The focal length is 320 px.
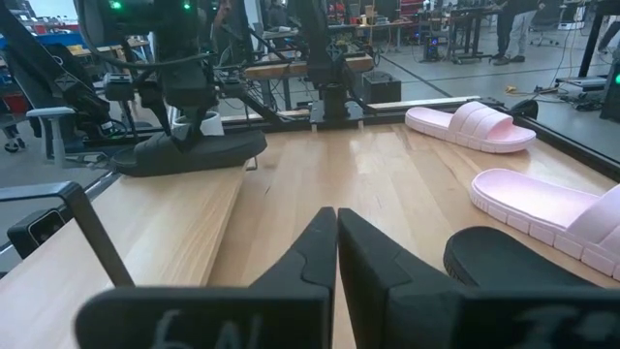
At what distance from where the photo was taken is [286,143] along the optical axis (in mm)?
692

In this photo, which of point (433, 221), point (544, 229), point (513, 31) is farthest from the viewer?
point (513, 31)

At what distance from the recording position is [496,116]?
0.547 meters

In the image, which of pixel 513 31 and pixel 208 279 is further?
pixel 513 31

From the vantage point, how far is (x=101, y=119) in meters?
0.799

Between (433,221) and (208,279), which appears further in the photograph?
(433,221)

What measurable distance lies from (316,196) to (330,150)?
18.1 cm

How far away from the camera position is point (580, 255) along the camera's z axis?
0.300 metres

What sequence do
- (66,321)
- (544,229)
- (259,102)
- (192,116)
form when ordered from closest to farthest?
1. (66,321)
2. (544,229)
3. (192,116)
4. (259,102)

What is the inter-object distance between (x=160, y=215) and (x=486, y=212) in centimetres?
39.4

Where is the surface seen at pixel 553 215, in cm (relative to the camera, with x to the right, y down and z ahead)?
(26.1, 4.4, 33.4)

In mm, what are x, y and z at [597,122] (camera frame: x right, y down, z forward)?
(2778, -499, 3006)

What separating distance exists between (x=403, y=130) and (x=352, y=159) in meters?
0.184

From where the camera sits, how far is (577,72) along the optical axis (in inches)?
149.70

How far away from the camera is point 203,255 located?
0.961 feet

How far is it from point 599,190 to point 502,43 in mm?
5004

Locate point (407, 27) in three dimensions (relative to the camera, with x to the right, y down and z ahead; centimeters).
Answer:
(136.9, -204.8, 437.6)

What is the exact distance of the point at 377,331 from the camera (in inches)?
2.69

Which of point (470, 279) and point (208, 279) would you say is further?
point (208, 279)

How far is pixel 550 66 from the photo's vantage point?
4105 millimetres

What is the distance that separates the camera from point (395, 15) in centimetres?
416.1

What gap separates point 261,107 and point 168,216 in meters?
0.439

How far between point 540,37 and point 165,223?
5.440 m
